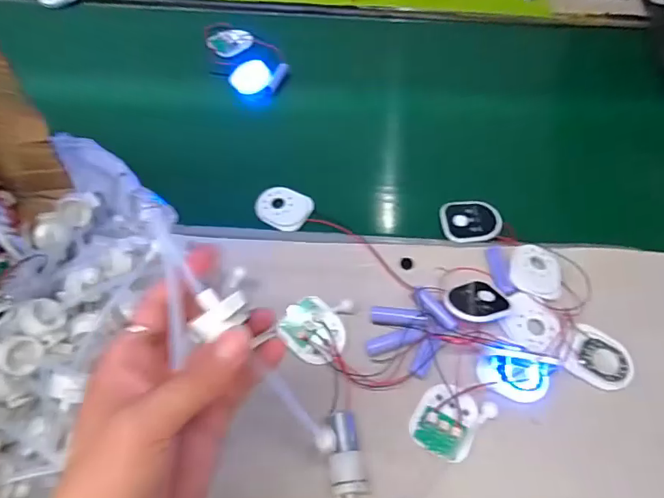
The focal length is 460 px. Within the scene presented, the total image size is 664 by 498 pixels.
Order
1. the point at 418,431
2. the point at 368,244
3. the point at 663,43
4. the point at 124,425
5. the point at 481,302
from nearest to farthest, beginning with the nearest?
the point at 124,425
the point at 418,431
the point at 481,302
the point at 368,244
the point at 663,43

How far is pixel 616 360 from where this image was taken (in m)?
0.402

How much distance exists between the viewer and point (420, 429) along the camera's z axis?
14.58 inches

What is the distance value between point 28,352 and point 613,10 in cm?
88.5

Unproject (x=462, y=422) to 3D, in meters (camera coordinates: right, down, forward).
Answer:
(0.105, 0.139, 0.373)

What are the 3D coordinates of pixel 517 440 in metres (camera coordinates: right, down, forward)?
(0.150, 0.155, 0.374)

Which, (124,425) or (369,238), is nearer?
(124,425)

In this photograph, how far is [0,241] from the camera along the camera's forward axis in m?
0.363

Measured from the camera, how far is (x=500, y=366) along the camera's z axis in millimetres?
397

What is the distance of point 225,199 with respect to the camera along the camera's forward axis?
0.673 meters

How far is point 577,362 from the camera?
402 millimetres

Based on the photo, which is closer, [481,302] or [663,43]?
[481,302]

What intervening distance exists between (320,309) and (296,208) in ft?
0.420

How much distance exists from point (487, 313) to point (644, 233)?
50.3 centimetres

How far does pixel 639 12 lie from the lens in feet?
2.338

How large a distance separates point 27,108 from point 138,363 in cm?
25.5

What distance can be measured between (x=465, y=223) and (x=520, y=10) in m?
0.441

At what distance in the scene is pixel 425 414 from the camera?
37.6 centimetres

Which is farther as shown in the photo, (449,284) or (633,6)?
(633,6)

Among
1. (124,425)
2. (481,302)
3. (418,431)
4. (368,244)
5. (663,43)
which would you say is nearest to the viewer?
(124,425)

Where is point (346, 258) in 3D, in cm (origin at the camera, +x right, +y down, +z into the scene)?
(1.5, 0.9, 45.8)

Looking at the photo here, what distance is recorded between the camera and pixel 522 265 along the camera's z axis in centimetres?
44.4

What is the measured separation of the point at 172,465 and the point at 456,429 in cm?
23.2
